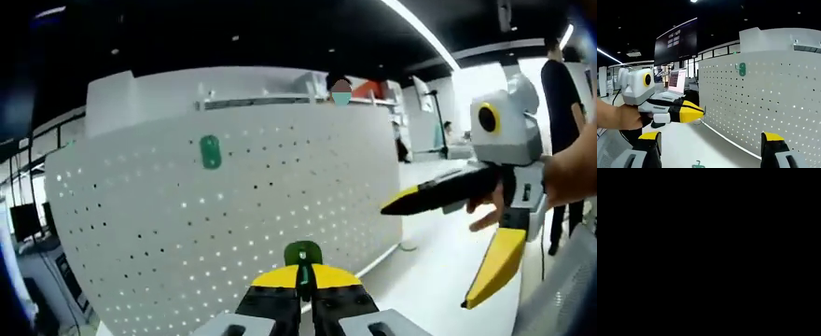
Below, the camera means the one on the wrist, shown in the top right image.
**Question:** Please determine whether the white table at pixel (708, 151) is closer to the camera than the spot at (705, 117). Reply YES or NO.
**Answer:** YES.

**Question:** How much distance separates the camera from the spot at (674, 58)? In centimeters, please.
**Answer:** 71.6

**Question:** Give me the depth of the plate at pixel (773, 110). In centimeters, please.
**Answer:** 20.2

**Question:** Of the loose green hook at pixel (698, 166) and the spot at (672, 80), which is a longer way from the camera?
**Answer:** spot at (672, 80)

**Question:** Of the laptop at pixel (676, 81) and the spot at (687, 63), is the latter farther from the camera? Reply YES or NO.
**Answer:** YES.

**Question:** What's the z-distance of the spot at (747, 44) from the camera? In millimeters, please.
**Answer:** 2528

